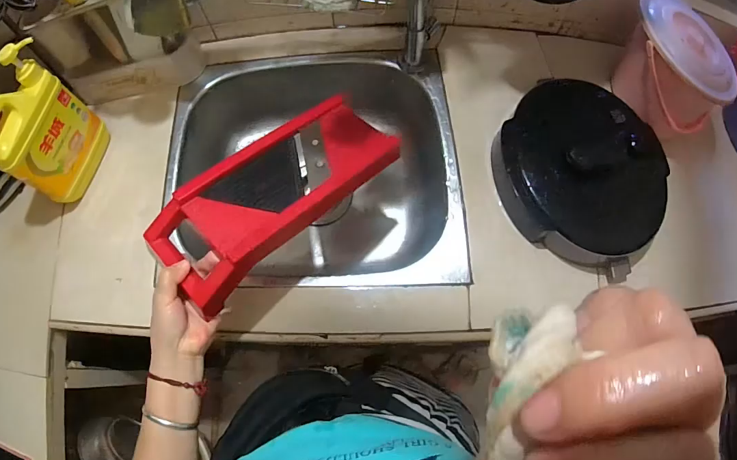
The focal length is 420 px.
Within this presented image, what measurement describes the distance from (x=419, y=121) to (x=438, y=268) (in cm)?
29.1

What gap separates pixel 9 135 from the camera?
0.365m

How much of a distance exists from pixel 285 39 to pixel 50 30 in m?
0.375

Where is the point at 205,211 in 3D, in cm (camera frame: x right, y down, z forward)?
(-16.2, -1.9, 39.6)

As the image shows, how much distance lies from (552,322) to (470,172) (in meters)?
0.486

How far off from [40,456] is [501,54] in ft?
3.183

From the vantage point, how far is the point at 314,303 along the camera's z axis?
51.2 centimetres

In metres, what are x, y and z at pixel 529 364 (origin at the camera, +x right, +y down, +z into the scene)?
(0.036, 0.028, 0.083)

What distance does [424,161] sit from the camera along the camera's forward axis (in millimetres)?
682

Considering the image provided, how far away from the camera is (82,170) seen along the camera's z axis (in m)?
0.520

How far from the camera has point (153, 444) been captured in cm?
33.9

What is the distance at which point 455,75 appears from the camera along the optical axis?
0.606 metres

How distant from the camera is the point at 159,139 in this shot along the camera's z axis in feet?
1.882

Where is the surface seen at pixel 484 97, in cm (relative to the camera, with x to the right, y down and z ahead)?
(18.1, -19.5, 59.1)

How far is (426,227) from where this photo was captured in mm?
665

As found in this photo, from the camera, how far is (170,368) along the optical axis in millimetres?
360
